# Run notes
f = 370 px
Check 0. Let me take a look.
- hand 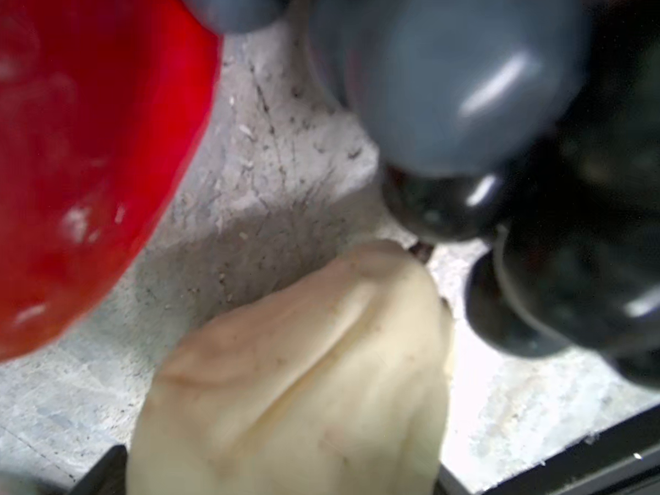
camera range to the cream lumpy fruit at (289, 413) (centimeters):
6
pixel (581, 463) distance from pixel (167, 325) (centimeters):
15
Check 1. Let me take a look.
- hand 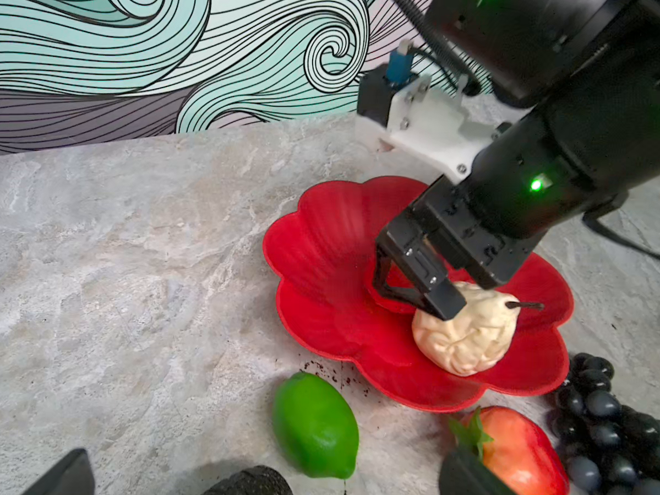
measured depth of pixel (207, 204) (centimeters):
44
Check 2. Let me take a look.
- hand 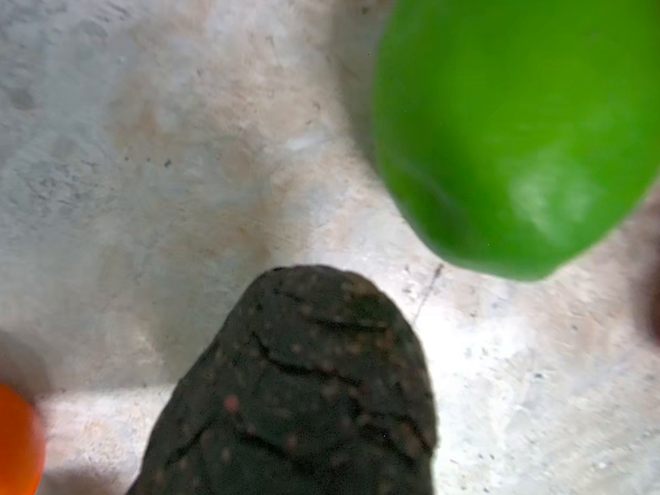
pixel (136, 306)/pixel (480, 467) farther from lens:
pixel (480, 467)
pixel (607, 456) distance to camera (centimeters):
16
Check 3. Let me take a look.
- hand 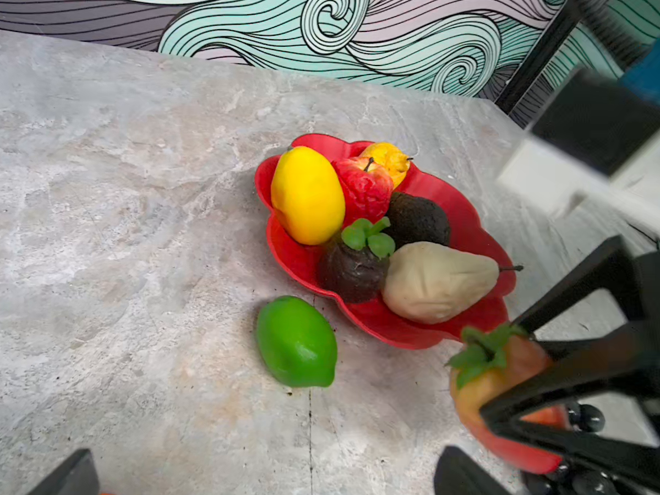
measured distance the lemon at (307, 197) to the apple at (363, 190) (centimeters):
7
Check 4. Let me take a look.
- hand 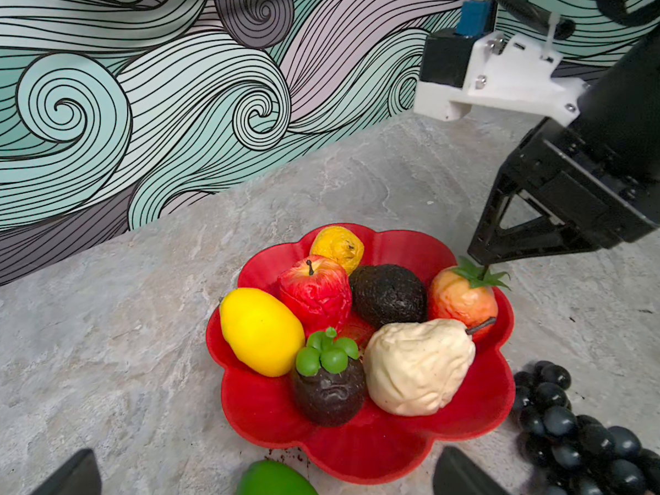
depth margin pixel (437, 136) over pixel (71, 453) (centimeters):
38
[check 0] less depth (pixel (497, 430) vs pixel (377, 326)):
pixel (377, 326)
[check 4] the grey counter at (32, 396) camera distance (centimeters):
34
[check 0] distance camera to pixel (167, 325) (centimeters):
10
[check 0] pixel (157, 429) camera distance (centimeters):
7
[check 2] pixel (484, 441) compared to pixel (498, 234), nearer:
pixel (498, 234)
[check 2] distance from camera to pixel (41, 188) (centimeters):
8
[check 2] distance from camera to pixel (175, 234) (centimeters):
10
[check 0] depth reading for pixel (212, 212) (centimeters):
9
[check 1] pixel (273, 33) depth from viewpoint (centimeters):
57
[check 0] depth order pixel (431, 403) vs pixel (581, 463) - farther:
pixel (581, 463)
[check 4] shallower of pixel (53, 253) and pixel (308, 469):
pixel (308, 469)
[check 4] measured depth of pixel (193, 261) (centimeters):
48
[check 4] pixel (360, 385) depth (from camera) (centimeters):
30
